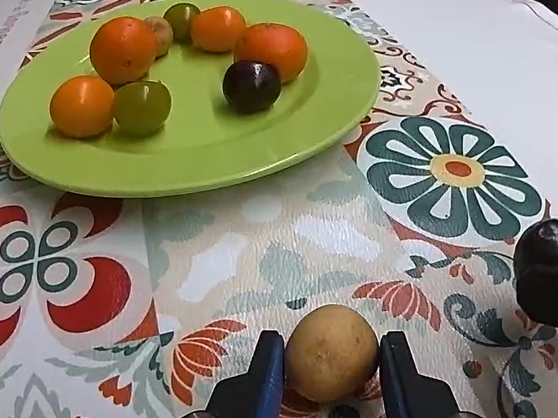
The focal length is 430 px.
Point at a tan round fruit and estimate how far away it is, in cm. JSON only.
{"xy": [330, 347], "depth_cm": 11.0}
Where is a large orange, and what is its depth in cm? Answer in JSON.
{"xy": [121, 46], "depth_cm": 19.5}
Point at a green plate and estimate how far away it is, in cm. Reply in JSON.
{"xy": [206, 146], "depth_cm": 18.2}
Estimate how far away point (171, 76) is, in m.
0.229
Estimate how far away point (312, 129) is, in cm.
18.5
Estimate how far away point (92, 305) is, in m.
0.137
